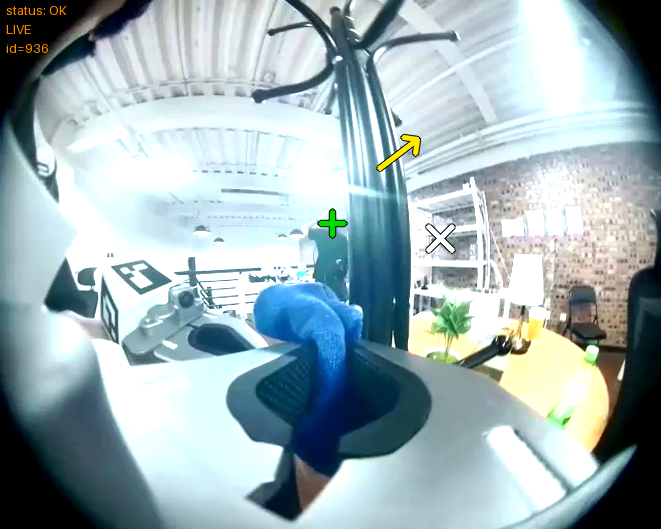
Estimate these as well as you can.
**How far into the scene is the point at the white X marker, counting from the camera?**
2.32 m

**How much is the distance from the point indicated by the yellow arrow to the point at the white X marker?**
1.69 m

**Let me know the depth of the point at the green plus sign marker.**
1.82 m

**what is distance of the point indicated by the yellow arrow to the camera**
1.98 m

